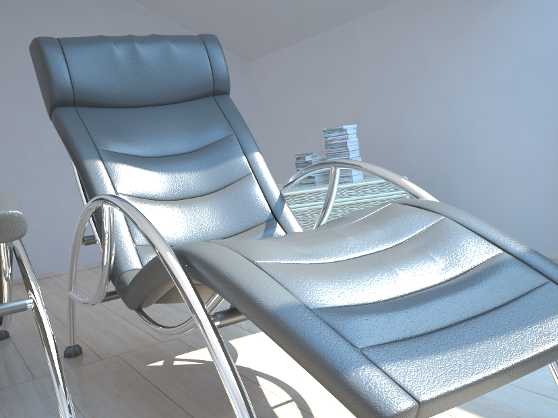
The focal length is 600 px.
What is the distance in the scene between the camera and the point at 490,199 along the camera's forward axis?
3257 millimetres

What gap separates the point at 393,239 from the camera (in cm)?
138

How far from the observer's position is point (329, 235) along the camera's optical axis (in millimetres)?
1390

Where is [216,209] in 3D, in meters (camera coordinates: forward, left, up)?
(2.11, 0.22, 0.00)

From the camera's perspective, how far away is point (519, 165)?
10.1 feet

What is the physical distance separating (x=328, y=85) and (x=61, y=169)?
2.07 meters

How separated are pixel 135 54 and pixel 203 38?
32 centimetres

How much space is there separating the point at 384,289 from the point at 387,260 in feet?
0.38

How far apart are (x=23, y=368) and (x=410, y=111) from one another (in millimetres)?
2553

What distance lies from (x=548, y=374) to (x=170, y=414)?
1094mm

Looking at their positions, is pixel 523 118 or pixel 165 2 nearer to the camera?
pixel 523 118

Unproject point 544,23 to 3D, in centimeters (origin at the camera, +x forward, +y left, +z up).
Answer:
(282, -125, 88)

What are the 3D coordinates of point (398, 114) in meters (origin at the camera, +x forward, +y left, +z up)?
(3.76, -0.75, 0.60)

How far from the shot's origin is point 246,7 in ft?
13.9

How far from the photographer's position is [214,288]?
1.16 m

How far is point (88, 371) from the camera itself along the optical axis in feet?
7.28

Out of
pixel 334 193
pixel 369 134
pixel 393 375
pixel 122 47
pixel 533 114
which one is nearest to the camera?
pixel 393 375

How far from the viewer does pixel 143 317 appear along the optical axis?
5.54 ft

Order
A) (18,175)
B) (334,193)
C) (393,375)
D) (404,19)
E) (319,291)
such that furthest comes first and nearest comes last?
1. (18,175)
2. (404,19)
3. (334,193)
4. (319,291)
5. (393,375)

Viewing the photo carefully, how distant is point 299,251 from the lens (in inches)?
50.4

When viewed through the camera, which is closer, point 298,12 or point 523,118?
point 523,118

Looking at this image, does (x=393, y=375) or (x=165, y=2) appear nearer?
(x=393, y=375)

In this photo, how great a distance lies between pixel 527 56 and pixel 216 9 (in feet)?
7.73
